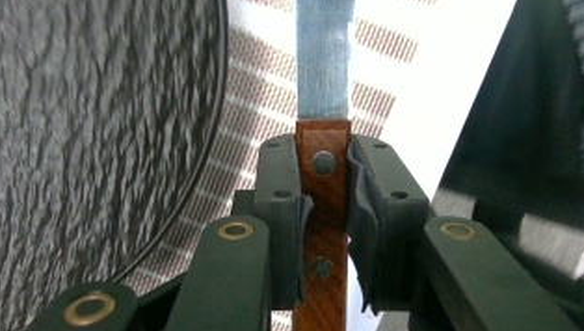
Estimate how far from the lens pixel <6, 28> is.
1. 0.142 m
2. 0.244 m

1

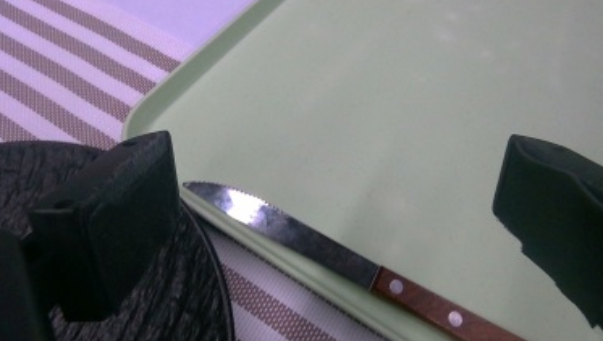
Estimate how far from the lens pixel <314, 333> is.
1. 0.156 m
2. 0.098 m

1

